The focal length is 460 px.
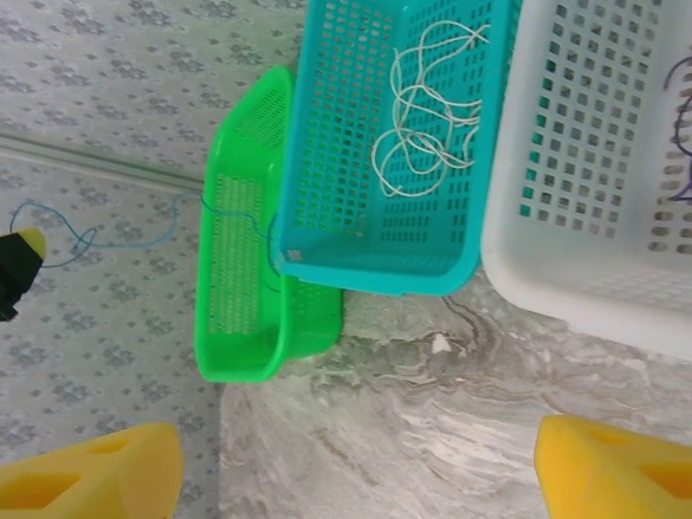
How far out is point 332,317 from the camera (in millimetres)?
525

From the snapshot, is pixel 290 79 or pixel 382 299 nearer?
pixel 382 299

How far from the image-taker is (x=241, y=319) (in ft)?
2.246

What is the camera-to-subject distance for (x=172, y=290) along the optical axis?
0.882m

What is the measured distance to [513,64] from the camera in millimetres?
260

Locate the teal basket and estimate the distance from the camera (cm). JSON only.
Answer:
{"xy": [328, 160], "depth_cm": 49.0}

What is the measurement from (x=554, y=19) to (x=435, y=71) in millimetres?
216

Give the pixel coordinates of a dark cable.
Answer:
(681,136)

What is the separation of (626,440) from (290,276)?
1.331 ft

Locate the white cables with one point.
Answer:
[428,95]

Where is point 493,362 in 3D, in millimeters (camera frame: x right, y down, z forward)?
(119, 83, 367)

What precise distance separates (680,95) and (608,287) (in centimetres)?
14.4

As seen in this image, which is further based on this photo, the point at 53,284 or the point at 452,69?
the point at 53,284

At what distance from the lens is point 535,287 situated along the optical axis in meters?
0.234

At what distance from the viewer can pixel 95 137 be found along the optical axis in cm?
81.5

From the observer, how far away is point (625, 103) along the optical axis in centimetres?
28.1

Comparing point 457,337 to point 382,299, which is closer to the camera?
point 457,337

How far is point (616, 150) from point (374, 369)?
30.6 centimetres

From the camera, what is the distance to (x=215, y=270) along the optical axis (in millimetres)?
682

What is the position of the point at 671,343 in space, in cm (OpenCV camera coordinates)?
(13.1, 3.4, 18.1)
